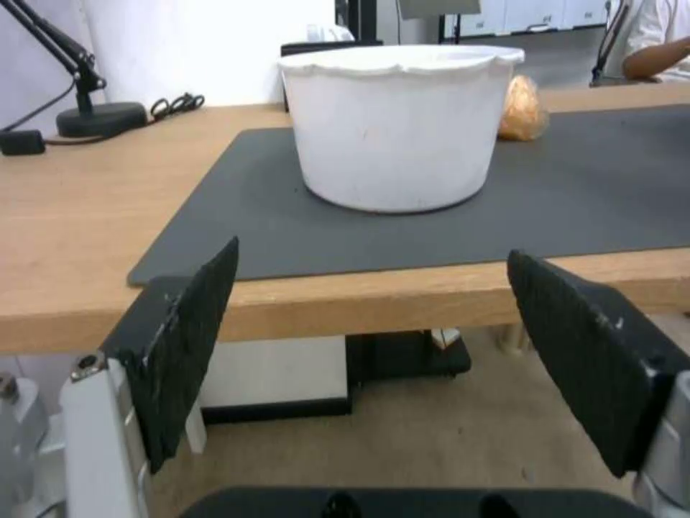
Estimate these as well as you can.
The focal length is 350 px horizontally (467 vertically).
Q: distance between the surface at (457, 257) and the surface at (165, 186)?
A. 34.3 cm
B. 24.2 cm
A
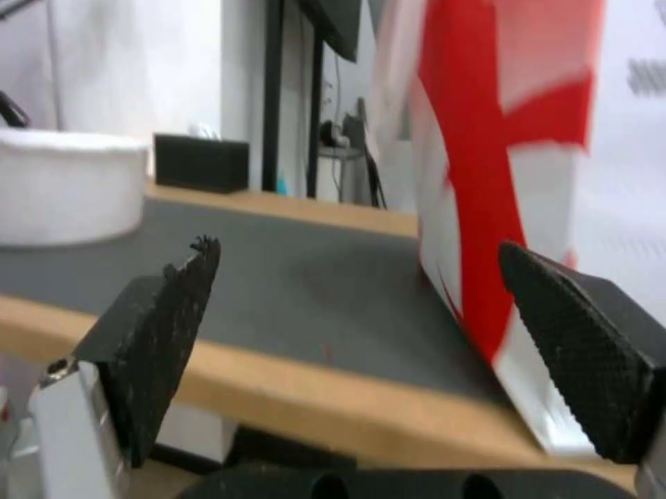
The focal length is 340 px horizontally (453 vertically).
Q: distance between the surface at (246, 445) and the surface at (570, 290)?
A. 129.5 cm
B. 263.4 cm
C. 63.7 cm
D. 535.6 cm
A
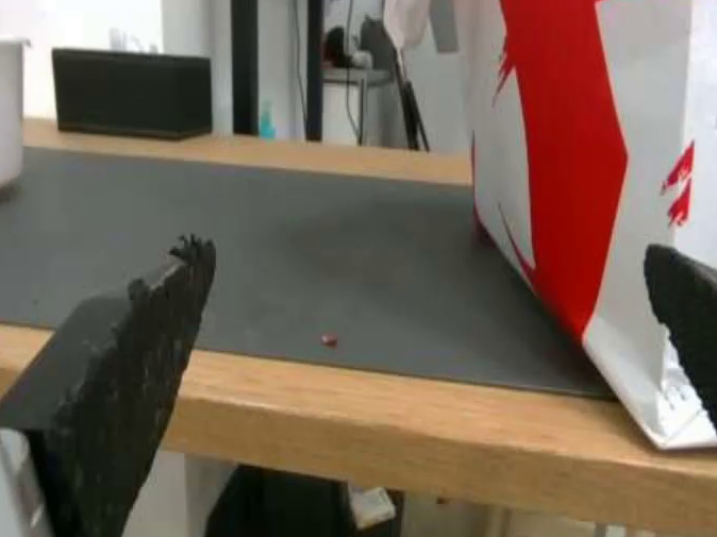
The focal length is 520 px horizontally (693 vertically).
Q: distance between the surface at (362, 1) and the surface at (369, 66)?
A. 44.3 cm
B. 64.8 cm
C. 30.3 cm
B
